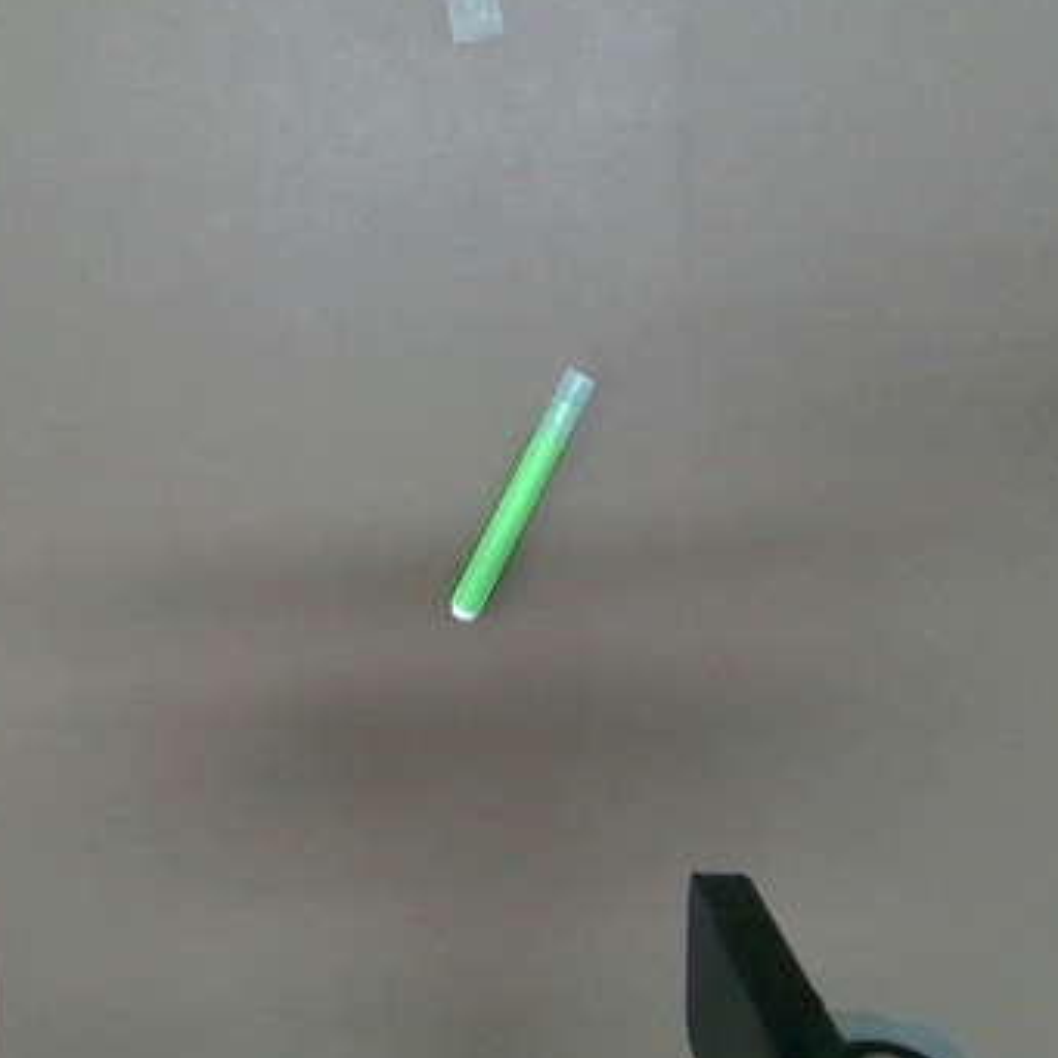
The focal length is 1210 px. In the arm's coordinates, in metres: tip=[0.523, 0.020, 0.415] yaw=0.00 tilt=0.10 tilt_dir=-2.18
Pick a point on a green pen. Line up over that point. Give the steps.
Green pen: pixel (522, 491)
Going straight down, the gripper lands at: (442, 426)
Offset right in the image: about 0.038 m
Offset up in the image: about -0.030 m
Image right, in the arm's axes = (cos(yaw), sin(yaw)) = (cos(0.00), sin(0.00)) = (1.000, 0.000)
Image up, in the arm's axes = (-sin(yaw), cos(yaw)) = (0.000, 1.000)
Move = offset right * image right + offset up * image up = 0.038 * (1.000, 0.000) + (-0.030) * (0.000, 1.000) = (0.038, -0.030) m
Target = tip + move = (0.523, 0.020) + (0.038, -0.030) = (0.561, -0.010) m
Length of the move = sqrt(0.038^2 + (-0.030)^2) = 0.048 m
Lined up before moving (within 0.02 m)? 0.048 >= 0.02, so no
